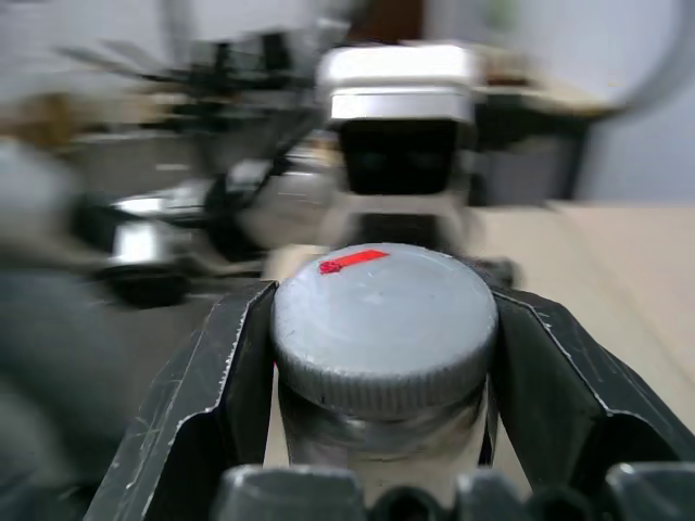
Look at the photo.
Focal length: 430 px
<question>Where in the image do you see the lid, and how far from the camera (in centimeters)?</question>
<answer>(x=383, y=321), 8.2 cm</answer>
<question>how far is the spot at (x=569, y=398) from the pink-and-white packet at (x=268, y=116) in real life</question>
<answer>I can't see the pink-and-white packet here.</answer>
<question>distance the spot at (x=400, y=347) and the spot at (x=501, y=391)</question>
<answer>2.6 cm</answer>
